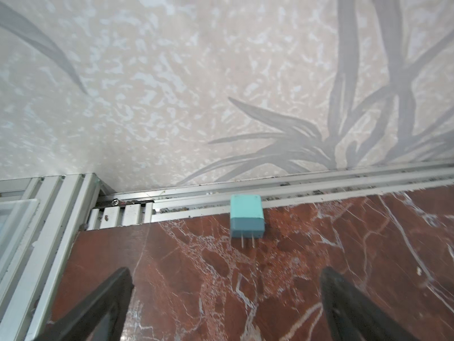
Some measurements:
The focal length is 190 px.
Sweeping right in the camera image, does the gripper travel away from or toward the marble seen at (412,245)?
toward
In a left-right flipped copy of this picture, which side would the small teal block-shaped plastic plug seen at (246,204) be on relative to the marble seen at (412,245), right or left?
right
